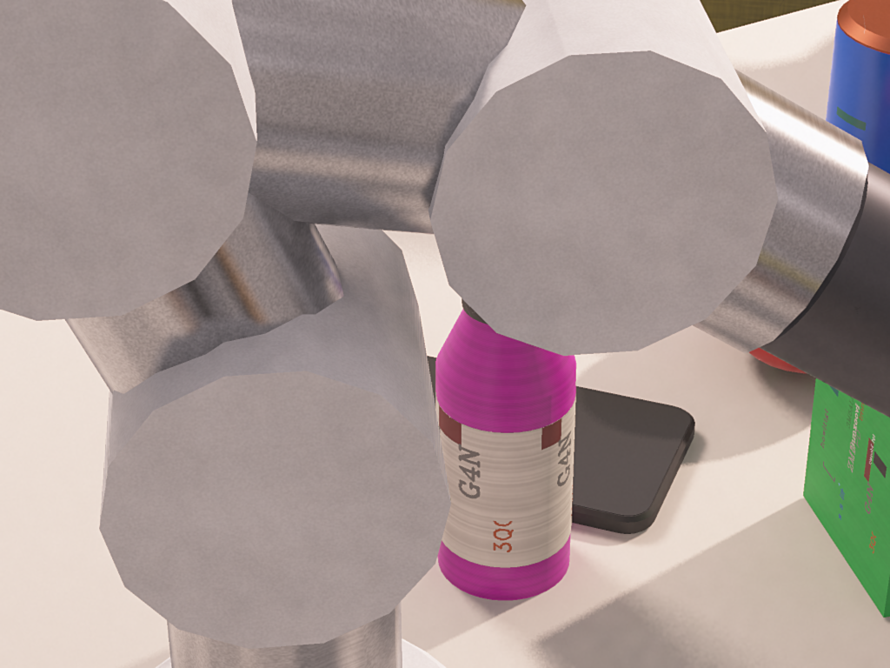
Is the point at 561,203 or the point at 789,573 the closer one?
the point at 561,203

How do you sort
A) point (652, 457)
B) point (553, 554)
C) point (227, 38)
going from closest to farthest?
point (227, 38), point (553, 554), point (652, 457)

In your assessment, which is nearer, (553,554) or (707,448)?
(553,554)

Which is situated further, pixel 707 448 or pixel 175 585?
pixel 707 448

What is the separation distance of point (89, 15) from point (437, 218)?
11.0cm

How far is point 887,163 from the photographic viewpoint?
86.0 cm

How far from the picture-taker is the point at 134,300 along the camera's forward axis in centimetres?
46.2

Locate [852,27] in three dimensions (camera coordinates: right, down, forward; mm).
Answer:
(172, -129, 851)

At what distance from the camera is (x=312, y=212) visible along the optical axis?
0.495 meters

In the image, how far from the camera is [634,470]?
29.78 inches

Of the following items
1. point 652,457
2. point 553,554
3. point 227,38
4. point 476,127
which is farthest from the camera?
point 652,457

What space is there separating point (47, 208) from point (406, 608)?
29.4cm

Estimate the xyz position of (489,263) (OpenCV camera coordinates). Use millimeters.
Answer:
(11, -17, 504)

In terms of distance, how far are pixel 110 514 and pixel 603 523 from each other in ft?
0.921

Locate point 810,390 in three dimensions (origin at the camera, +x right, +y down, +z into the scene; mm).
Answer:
(148, 23, 815)

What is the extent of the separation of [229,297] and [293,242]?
0.078 ft

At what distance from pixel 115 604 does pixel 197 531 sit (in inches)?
8.62

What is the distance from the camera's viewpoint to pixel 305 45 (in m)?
0.471

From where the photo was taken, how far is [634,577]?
28.22 inches

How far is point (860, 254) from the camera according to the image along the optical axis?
20.74 inches

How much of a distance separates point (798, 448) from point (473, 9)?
13.24 inches

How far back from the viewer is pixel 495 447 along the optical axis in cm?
67.1

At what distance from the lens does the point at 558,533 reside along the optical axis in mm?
702
